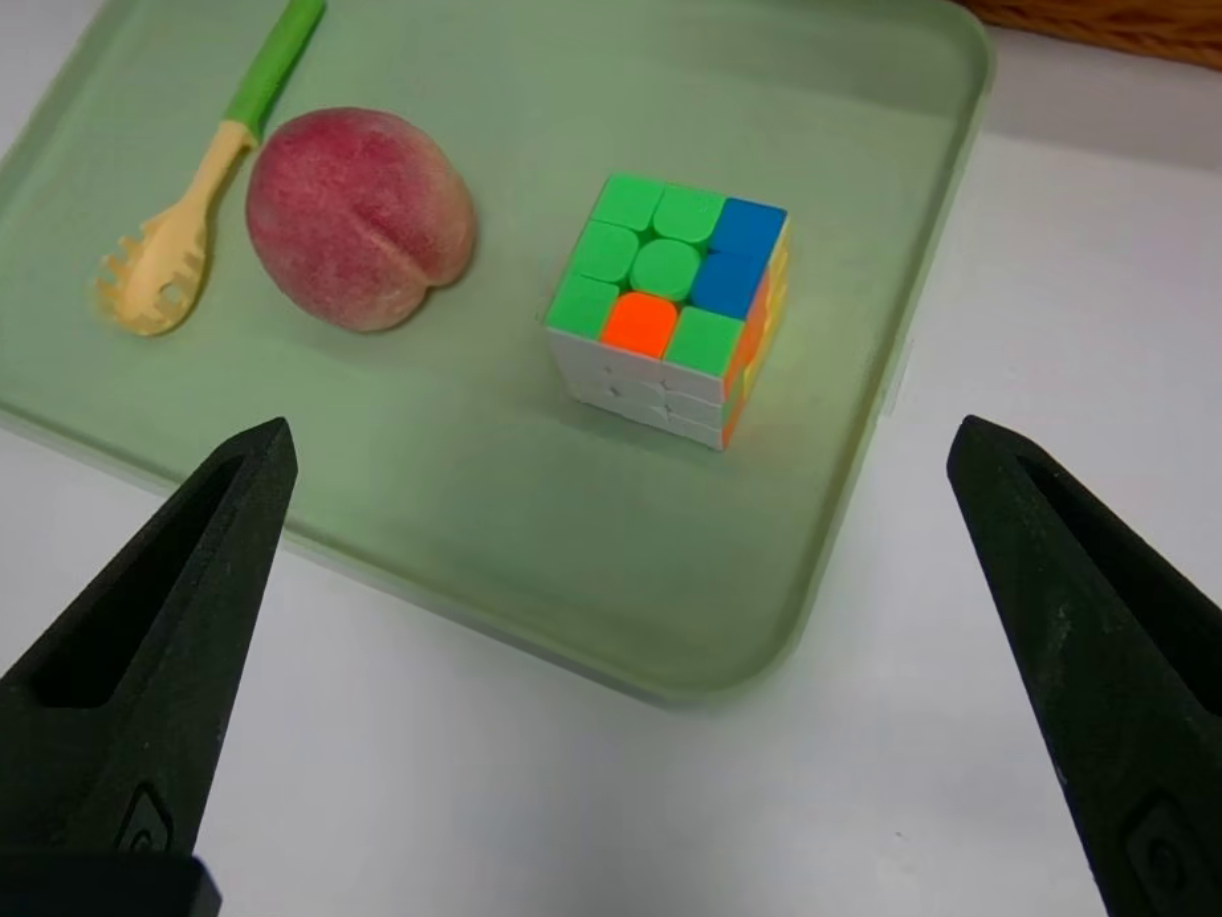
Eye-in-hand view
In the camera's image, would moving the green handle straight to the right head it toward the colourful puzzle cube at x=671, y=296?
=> Yes
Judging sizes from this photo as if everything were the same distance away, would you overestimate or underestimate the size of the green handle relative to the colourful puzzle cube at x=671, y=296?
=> Underestimate
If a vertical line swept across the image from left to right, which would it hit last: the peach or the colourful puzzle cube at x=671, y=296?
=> The colourful puzzle cube
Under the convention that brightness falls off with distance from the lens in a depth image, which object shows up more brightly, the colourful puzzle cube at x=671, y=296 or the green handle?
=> The colourful puzzle cube
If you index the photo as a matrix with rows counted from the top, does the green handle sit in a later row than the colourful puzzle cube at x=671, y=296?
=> No
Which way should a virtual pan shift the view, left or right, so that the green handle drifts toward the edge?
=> Right
